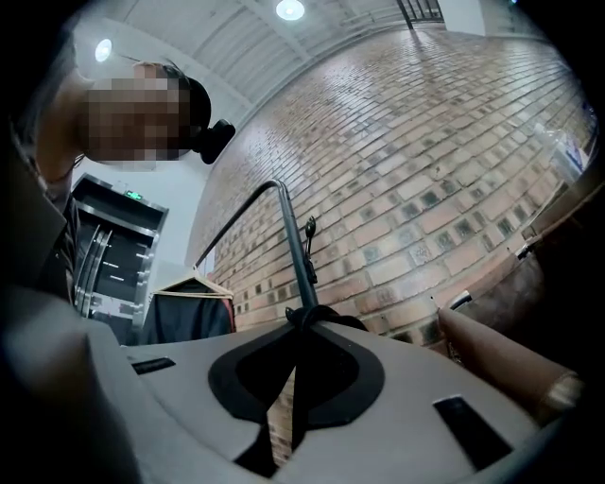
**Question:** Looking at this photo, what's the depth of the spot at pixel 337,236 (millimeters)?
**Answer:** 475 mm.

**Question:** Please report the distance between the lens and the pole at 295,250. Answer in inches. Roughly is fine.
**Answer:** I'd estimate 10 in.

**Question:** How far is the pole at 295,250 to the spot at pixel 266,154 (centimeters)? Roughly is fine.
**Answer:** Straight line: 119 cm.

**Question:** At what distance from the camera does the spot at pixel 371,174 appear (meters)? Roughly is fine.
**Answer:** That's 0.46 m.

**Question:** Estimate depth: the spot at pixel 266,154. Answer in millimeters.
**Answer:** I'd estimate 1110 mm.

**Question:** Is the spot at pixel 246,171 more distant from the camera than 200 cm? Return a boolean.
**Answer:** False

